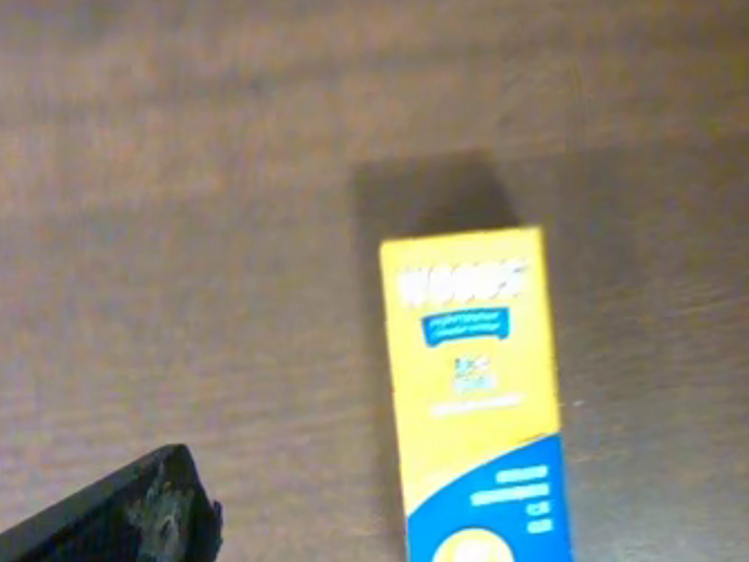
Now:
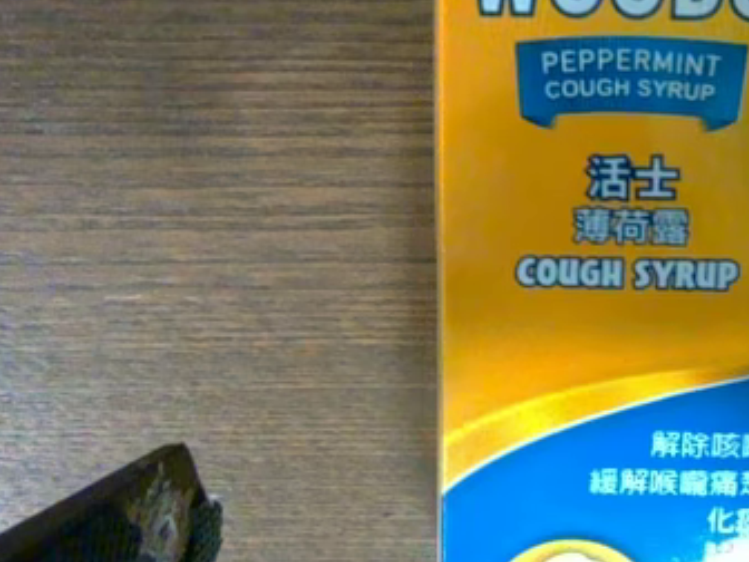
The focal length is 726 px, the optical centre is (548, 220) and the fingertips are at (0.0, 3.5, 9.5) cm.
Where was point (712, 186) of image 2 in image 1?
[503, 364]
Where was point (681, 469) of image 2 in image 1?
[511, 488]
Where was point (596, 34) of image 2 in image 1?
[450, 310]
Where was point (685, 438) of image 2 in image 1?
[511, 473]
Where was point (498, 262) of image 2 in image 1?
[421, 408]
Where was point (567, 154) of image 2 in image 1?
[445, 359]
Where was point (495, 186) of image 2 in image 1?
[417, 376]
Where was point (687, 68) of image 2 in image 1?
[488, 318]
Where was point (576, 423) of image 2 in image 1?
[463, 473]
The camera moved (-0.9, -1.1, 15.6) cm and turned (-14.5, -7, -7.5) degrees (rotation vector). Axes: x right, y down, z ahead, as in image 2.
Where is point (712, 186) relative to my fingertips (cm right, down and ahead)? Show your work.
Match in image 1: (503, 364)
Lens distortion: small
With the camera's turn undone = (503, 364) rotated by (14.5, 7, 7.5) degrees = (586, 177)
Parallax in x = 586 - 712 = -126 px
Pixels from centre = 586 - 548 = 38 px
Depth = (focal length * move right - pixels from centre * move ahead) / parallax = (726 * (-0.9) - 38 * 15.6) / (-126) = (-653.4 - 592.8) / (-126) = -1246.2 / (-126) = 9.9 cm
Right of the camera = (x - centre x) * depth / focal length = (712 - 548) * 9.9 / 726 = 2.2 cm
Down from the camera = (y - centre y) * depth / focal length = (186 - 220) * 9.9 / 726 = -0.5 cm
Offset = (right, down, depth) - fingertips = (2.2, -0.5, 9.9) - (0.0, 3.5, 9.5) = (2.2, -4.0, 0.4) cm
Would the fingertips close on that exact spot? no
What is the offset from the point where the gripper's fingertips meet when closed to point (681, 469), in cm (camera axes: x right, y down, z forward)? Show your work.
Match in image 1: (511, 488)
Lens distortion: small
With the camera's turn undone = (511, 488) rotated by (14.5, 7, 7.5) degrees = (579, 292)
Parallax in y = 292 - 469 = -177 px
Pixels from centre = 292 - 220 = 72 px
Depth = (focal length * move down - pixels from centre * move ahead) / parallax = (726 * (-1.1) - 72 * 15.6) / (-177) = (-798.6 - 1123.2) / (-177) = -1921.8 / (-177) = 10.9 cm
Right of the camera = (x - centre x) * depth / focal length = (681 - 548) * 10.9 / 726 = 2.0 cm
Down from the camera = (y - centre y) * depth / focal length = (469 - 220) * 10.9 / 726 = 3.7 cm
Offset = (right, down, depth) - fingertips = (2.0, 3.7, 10.9) - (0.0, 3.5, 9.5) = (2.0, 0.2, 1.4) cm
Would the fingertips close on that exact spot? maybe
